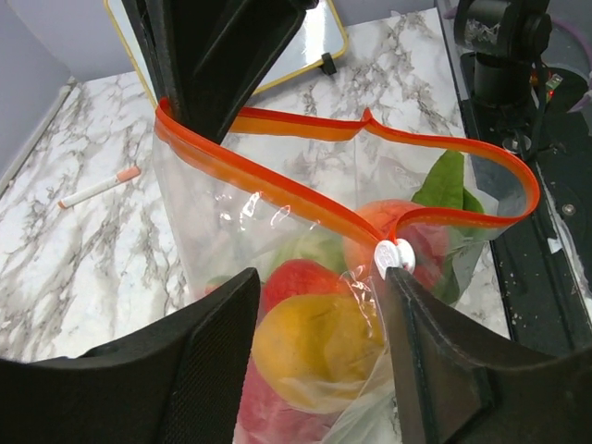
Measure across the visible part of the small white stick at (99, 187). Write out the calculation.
Actual size ≈ 12.8 cm
Opposite edges: (59, 207), (140, 168)
Size in the image = √((140 − 59)² + (207 − 168)²) = 90 px
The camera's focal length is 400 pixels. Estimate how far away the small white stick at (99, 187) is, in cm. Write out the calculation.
Distance from the camera = focal length × actual size / size in the image = 400 × 12.8 / 90 = 56.9 cm
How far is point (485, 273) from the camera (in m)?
0.38
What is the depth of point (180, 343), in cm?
7.9
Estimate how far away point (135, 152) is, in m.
0.61
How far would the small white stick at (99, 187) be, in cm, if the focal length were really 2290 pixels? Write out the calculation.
Distance from the camera = focal length × actual size / size in the image = 2290 × 12.8 / 90 = 325.7 cm
